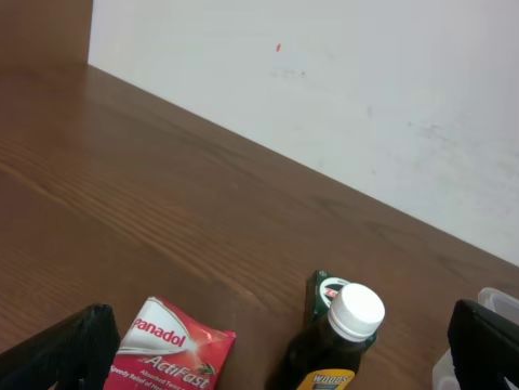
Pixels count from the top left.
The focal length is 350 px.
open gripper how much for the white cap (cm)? 2.9 cm.
